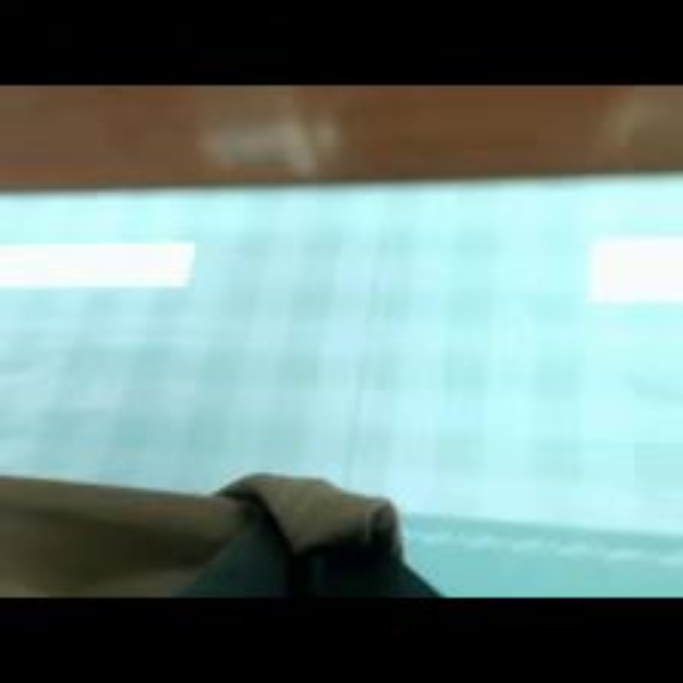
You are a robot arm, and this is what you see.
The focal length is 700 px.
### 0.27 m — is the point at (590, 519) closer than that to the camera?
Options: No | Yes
No

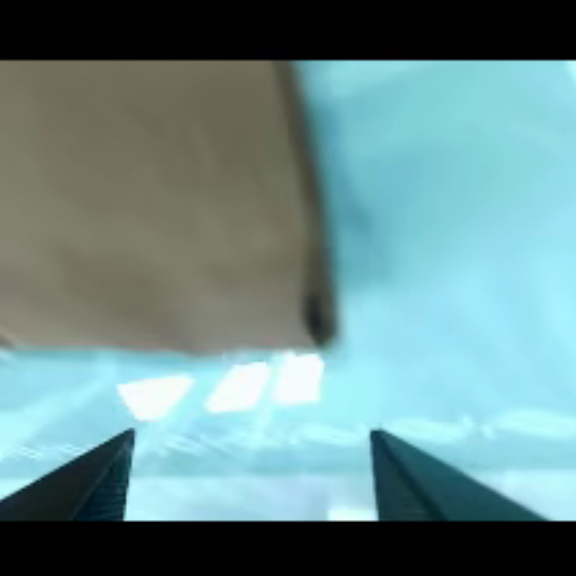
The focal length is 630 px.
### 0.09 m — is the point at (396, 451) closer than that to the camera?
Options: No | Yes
No

